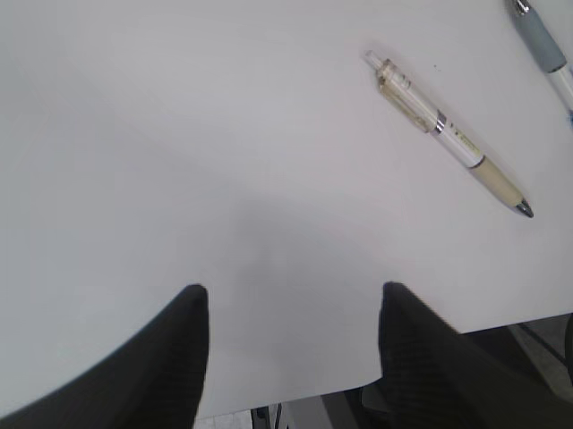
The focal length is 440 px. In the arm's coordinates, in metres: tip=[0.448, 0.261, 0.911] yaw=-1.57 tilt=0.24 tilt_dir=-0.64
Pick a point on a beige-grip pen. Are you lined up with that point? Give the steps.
Beige-grip pen: pixel (397, 87)
Spot straight below the gripper: (255, 208)
Gap right in the picture: about 0.082 m
Gap up in the picture: about 0.072 m
Picture right, in the arm's axes = (cos(yaw), sin(yaw)) = (cos(-1.57), sin(-1.57)) = (0.001, -1.000)
Picture up, in the arm's axes = (-sin(yaw), cos(yaw)) = (1.000, 0.001)
Move = gap right * picture right + gap up * picture up = 0.082 * (0.001, -1.000) + 0.072 * (1.000, 0.001) = (0.072, -0.082) m
New position = tip + move = (0.448, 0.261) + (0.072, -0.082) = (0.520, 0.179) m
Distance to move = sqrt(0.072^2 + (-0.082)^2) = 0.109 m
Lined up (within 0.02 m)? 0.109 >= 0.02, so no
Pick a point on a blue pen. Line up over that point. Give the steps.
Blue pen: pixel (535, 36)
Spot straight below the gripper: (255, 208)
Gap right in the picture: about 0.168 m
Gap up in the picture: about 0.103 m
Picture right, in the arm's axes = (cos(yaw), sin(yaw)) = (cos(-1.57), sin(-1.57)) = (0.001, -1.000)
Picture up, in the arm's axes = (-sin(yaw), cos(yaw)) = (1.000, 0.001)
Move = gap right * picture right + gap up * picture up = 0.168 * (0.001, -1.000) + 0.103 * (1.000, 0.001) = (0.103, -0.168) m
New position = tip + move = (0.448, 0.261) + (0.103, -0.168) = (0.551, 0.093) m
Distance to move = sqrt(0.103^2 + (-0.168)^2) = 0.197 m
Already lined up (within 0.02 m)? 0.197 >= 0.02, so no
